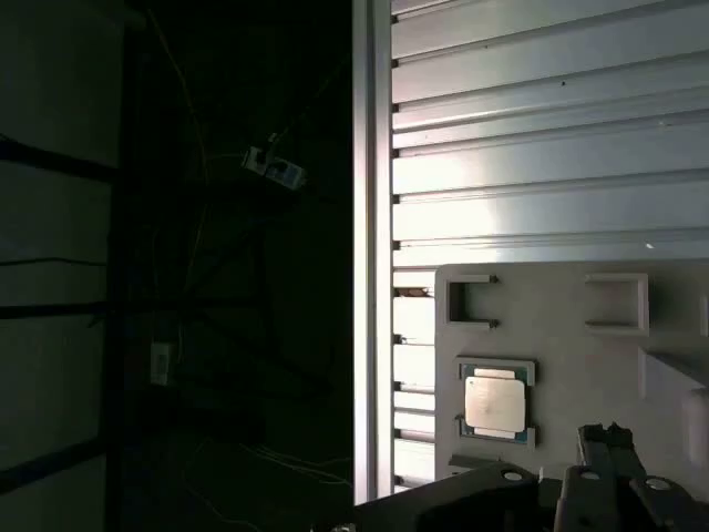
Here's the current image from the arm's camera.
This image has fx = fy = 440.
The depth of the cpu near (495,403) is 0.31 meters.
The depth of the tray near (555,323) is 0.31 meters.
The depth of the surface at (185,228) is 1.41 meters.
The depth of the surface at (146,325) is 1.47 meters.
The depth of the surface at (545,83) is 0.31 meters.
